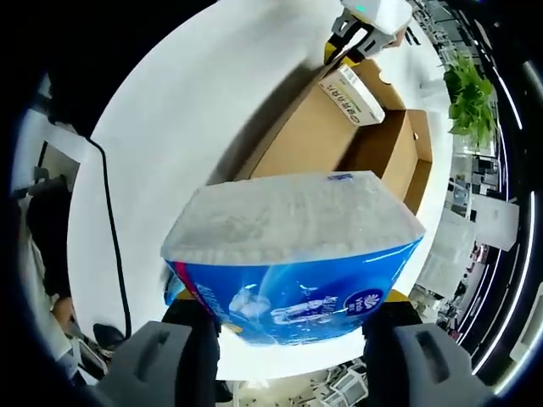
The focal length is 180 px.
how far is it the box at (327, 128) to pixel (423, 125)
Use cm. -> 20.6 centimetres
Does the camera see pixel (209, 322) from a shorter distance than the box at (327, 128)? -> yes
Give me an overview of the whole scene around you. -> A round-looking white table fills much of the fisheye view, with a blue and white package held in the foreground and an open cardboard box beyond it. A small white box sits in the cardboard box, near another gripper at the top, and a black cable runs along the left side of the table. A leafy green plant and a cluttered indoor space with strip lights can be seen on the right.
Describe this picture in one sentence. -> A blue and white package is held up close to the camera above a white table, with an open cardboard box behind it.
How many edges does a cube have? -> A cube has twelve edges.
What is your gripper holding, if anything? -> A blue and white package.
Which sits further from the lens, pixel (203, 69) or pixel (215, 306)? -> pixel (203, 69)
